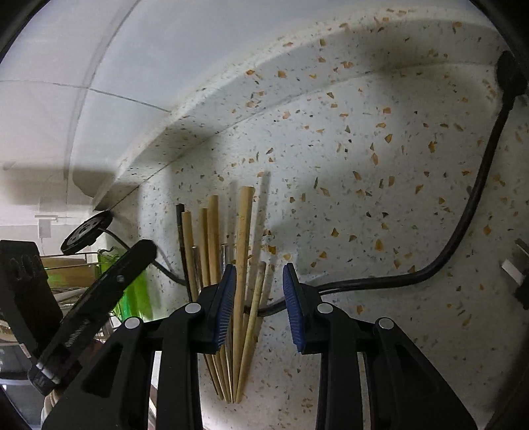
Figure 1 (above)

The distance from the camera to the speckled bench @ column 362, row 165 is 10.9 centimetres.
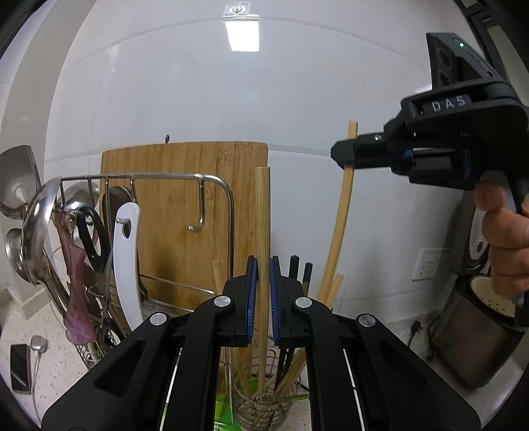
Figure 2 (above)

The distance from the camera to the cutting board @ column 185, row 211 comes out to 22.0 centimetres.
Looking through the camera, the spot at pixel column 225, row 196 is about 21.5 centimetres away.
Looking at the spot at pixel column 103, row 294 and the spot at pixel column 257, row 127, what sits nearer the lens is the spot at pixel column 103, row 294.
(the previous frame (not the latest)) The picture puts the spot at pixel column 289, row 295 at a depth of 10.1 centimetres.
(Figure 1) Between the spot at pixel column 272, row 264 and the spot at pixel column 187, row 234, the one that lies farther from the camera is the spot at pixel column 187, row 234.
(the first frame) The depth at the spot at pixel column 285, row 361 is 13.9 centimetres.
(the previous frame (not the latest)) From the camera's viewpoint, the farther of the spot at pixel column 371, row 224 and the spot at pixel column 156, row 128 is the spot at pixel column 156, row 128.
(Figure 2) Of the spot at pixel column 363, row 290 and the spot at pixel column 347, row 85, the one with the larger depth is the spot at pixel column 363, row 290.
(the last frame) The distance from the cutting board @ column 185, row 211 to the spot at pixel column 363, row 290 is 40.7 centimetres.
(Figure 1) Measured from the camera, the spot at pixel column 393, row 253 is 9.9 centimetres away.
